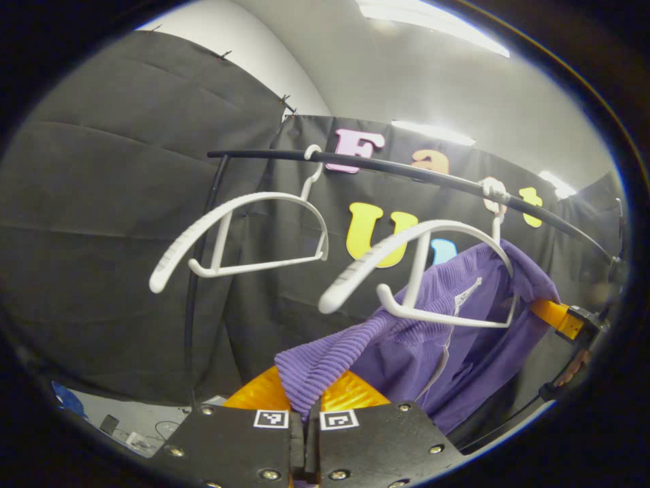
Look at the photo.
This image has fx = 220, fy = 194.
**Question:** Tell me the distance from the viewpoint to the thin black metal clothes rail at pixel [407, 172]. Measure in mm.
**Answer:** 280 millimeters.

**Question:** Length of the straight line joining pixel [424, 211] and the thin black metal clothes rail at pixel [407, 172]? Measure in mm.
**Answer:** 915 millimeters.

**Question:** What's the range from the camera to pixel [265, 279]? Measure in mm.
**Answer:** 1088 millimeters.

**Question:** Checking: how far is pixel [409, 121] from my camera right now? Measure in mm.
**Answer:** 2816 millimeters.

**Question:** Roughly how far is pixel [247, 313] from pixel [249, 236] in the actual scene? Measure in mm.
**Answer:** 480 millimeters.

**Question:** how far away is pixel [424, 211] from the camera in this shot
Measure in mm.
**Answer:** 1084 millimeters.

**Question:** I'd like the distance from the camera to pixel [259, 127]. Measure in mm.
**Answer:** 1126 millimeters.

